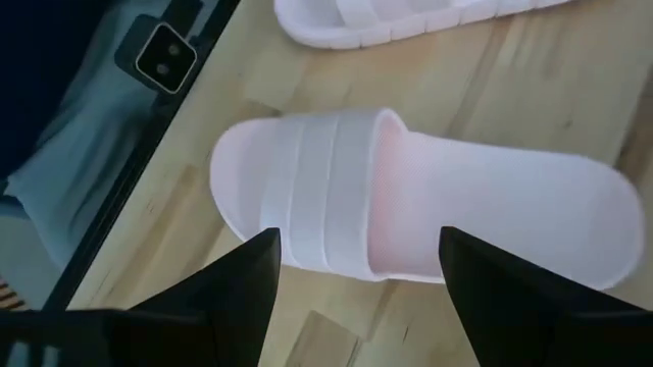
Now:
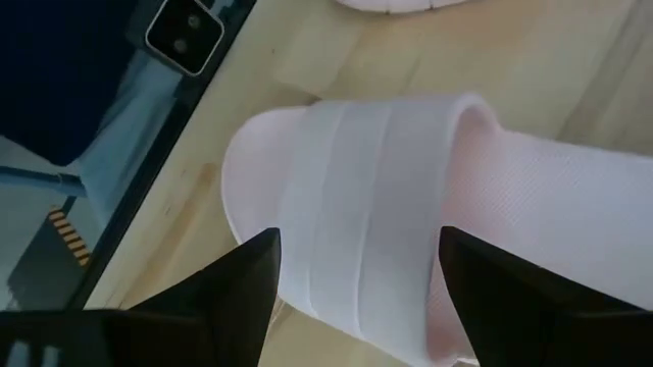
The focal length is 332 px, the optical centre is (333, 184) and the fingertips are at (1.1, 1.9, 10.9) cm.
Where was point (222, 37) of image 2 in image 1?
[195, 62]
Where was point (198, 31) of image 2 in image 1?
[176, 57]
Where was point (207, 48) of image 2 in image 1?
[183, 71]
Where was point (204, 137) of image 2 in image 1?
[183, 144]
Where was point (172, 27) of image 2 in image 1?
[156, 54]
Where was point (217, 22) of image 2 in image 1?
[192, 50]
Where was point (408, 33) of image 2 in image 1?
[345, 64]
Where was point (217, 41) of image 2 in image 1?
[191, 65]
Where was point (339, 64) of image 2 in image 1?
[294, 86]
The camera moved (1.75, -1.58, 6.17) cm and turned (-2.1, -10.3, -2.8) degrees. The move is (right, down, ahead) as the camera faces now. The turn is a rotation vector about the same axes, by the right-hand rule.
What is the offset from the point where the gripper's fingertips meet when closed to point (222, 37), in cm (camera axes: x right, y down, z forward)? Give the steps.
Same point in image 1: (195, 62)
Lens distortion: small
Corrected for the turn = (195, 62) rotated by (2.1, 10.3, 2.8) degrees = (265, 50)
Shift in x = 265 - 222 = 43 px
Pixels from centre = 265 - 333 = -68 px
Depth = (focal length * move right - pixels from centre * move ahead) / shift = (332 * 1.75 - (-68) * 6.17) / 43 = (581 - (-419.56)) / 43 = 1000.56 / 43 = 23.3 cm
Right of the camera ~ -7.9 cm
Down from the camera ~ -10.5 cm
From the fingertips = (right, down, depth) - fingertips = (-7.9, -10.5, 23.3) - (1.1, 1.9, 10.9) = (-9.0, -12.4, 12.4) cm
Between the fingers? no
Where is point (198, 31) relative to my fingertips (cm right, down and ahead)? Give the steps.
Same point in image 1: (176, 57)
Lens distortion: small
Corrected for the turn = (176, 57) rotated by (2.1, 10.3, 2.8) degrees = (248, 46)
Shift in x = 248 - 198 = 50 px
Pixels from centre = 248 - 333 = -85 px
Depth = (focal length * move right - pixels from centre * move ahead) / shift = (332 * 1.75 - (-85) * 6.17) / 50 = (581 - (-524.45)) / 50 = 1105.45 / 50 = 22.1 cm
Right of the camera ~ -9.1 cm
Down from the camera ~ -10.3 cm
From the fingertips = (right, down, depth) - fingertips = (-9.1, -10.3, 22.1) - (1.1, 1.9, 10.9) = (-10.2, -12.2, 11.2) cm
Between the fingers? no
